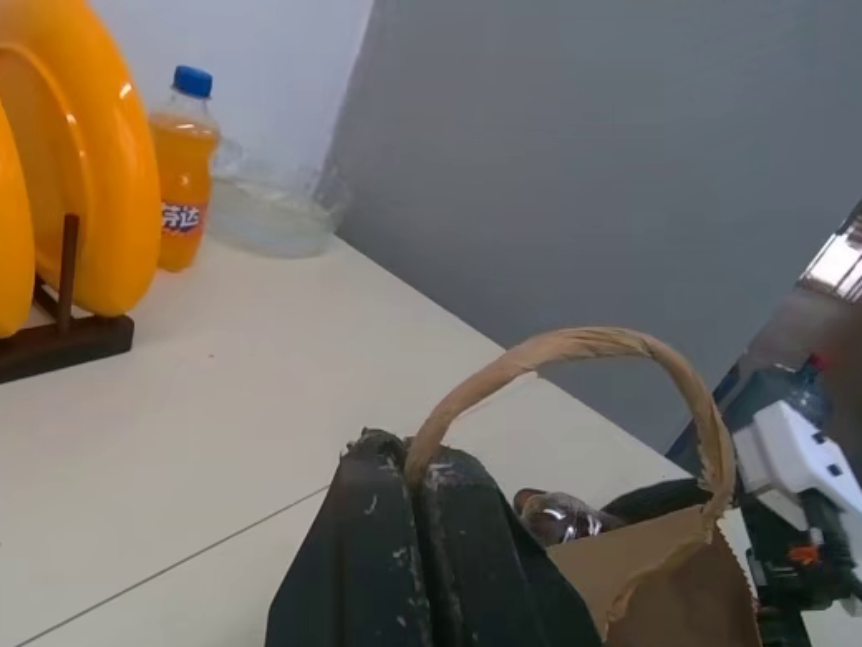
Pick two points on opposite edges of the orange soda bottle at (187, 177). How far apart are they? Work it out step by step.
Actual size ≈ 14.7 cm
Endpoints: (180, 65), (193, 259)
Apparent size = √((193 − 180)² + (259 − 65)²) = 194 px
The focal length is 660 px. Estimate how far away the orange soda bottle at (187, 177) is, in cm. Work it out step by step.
Distance = focal length × actual size / apparent size = 660 × 14.7 / 194 = 50.0 cm
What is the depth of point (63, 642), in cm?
26.4
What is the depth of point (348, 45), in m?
0.706
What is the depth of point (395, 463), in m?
0.083
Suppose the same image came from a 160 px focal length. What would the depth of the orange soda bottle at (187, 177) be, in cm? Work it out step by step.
Distance = focal length × actual size / apparent size = 160 × 14.7 / 194 = 12.1 cm
